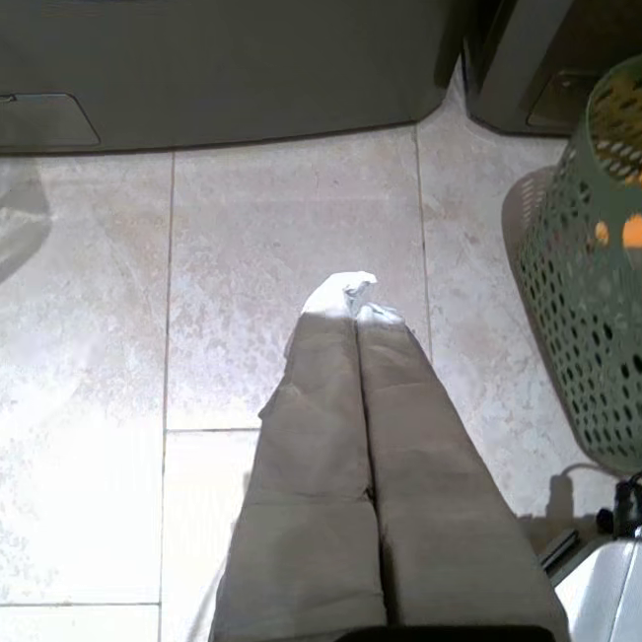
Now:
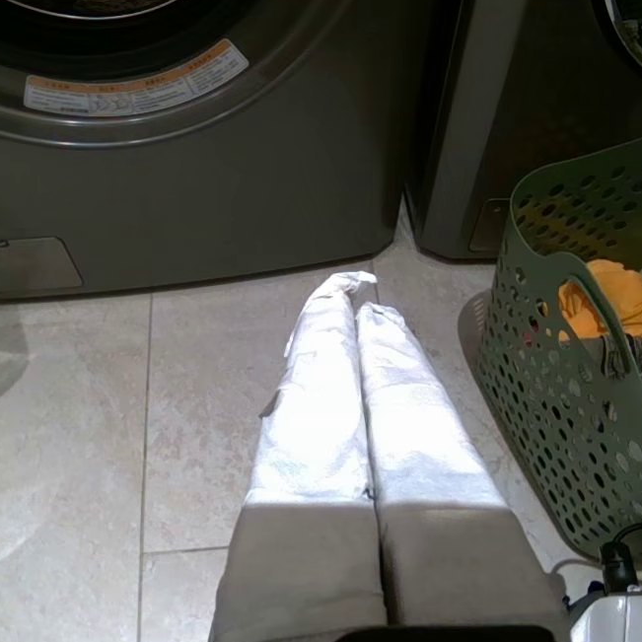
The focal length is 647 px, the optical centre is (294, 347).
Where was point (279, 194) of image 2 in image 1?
[319, 55]
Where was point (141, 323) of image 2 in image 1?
[163, 187]
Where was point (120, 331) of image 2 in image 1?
[141, 196]
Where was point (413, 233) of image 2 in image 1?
[466, 97]
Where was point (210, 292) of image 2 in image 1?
[237, 154]
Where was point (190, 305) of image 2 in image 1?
[216, 169]
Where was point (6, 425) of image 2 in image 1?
[27, 292]
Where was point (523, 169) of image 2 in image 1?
[606, 39]
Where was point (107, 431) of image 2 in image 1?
[130, 304]
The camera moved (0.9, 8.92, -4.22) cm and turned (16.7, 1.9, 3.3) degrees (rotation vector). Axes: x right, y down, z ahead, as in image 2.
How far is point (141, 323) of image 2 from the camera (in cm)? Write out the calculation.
Match in image 1: (163, 187)
Lens distortion: small
Corrected for the turn = (163, 187) rotated by (-16.7, -1.9, -3.3) degrees = (141, 386)
Parallax in y = 386 − 323 = 63 px
Pixels from centre = 386 − 347 = 39 px
Depth = (focal length × move down − pixels from centre × move ahead) / parallax = (647 × 8.92 − 39 × (-4.22)) / 63 = (5771.24 − (-164.58)) / 63 = 5935.82 / 63 = 94.2 cm
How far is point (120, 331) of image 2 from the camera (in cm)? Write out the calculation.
Match in image 1: (141, 196)
Lens distortion: small
Corrected for the turn = (141, 196) rotated by (-16.7, -1.9, -3.3) degrees = (119, 396)
Parallax in y = 396 − 331 = 65 px
Pixels from centre = 396 − 347 = 49 px
Depth = (focal length × move down − pixels from centre × move ahead) / parallax = (647 × 8.92 − 49 × (-4.22)) / 65 = (5771.24 − (-206.78)) / 65 = 5978.02 / 65 = 92.0 cm
